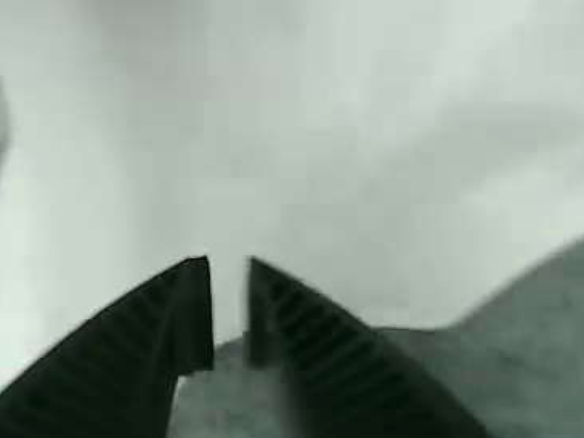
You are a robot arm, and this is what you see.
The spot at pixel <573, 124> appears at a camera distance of 19.0 centimeters.
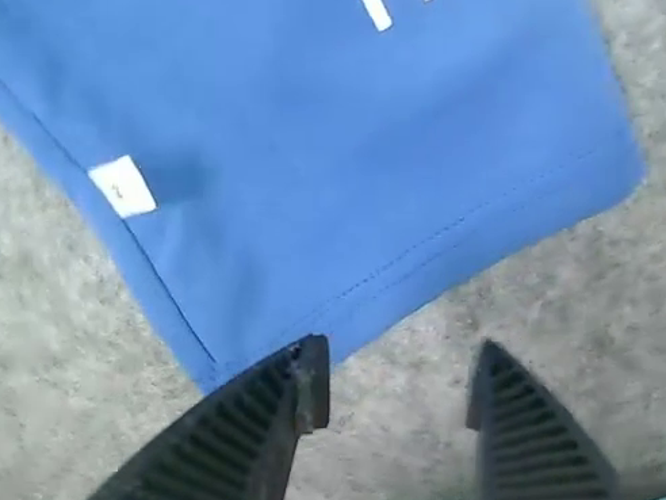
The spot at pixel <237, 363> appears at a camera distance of 18.5 centimeters.
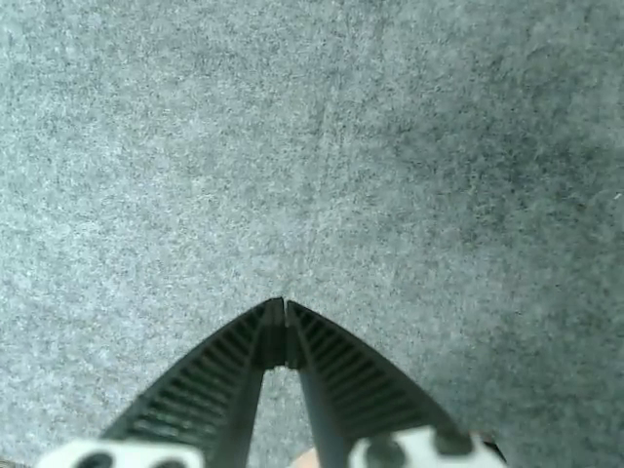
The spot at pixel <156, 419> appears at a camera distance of 8.1 centimeters.
